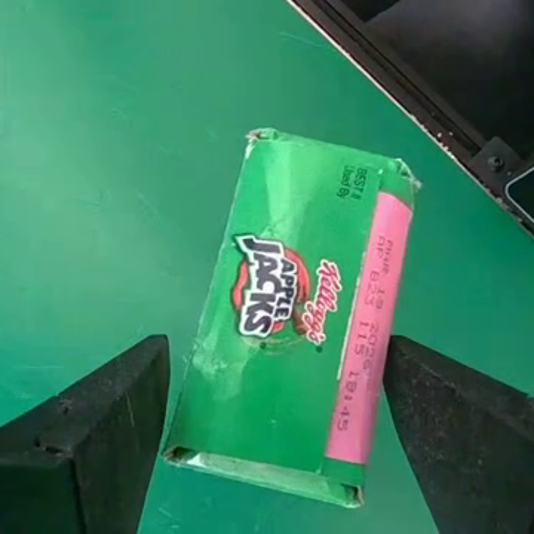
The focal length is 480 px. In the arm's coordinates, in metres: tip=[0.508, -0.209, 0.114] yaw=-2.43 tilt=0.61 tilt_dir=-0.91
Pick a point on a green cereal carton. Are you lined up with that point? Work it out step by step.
Green cereal carton: at (297, 303)
Spot straight below the gripper: (278, 355)
Offset right in the image ≈ 0.002 m
Offset up in the image ≈ 0.009 m
Image right, in the arm's axes = (cos(yaw), sin(yaw)) = (cos(-2.43), sin(-2.43)) = (-0.757, -0.653)
Image up, in the arm's axes = (-sin(yaw), cos(yaw)) = (0.653, -0.757)
Move = offset right × image right + offset up × image up = 0.002 × (-0.757, -0.653) + 0.009 × (0.653, -0.757) = (0.004, -0.008) m
New position = tip + move = (0.508, -0.209) + (0.004, -0.008) = (0.512, -0.217) m
Length of the move = √(0.004² + (-0.008)²) = 0.009 m
Lined up (within 0.02 m)? 0.009 < 0.02, so yes
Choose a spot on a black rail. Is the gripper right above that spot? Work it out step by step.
Black rail: at (424, 110)
Spot straight below the gripper: (278, 355)
Offset right in the image ≈ 0.091 m
Offset up in the image ≈ 0.133 m
Image right, in the arm's axes = (cos(yaw), sin(yaw)) = (cos(-2.43), sin(-2.43)) = (-0.757, -0.653)
Image up, in the arm's axes = (-sin(yaw), cos(yaw)) = (0.653, -0.757)
Move = offset right × image right + offset up × image up = 0.091 × (-0.757, -0.653) + 0.133 × (0.653, -0.757) = (0.018, -0.160) m
New position = tip + move = (0.508, -0.209) + (0.018, -0.160) = (0.526, -0.369) m
Length of the move = √(0.018² + (-0.160)²) = 0.161 m
Lined up (within 0.02 m)? 0.161 ≥ 0.02, so no
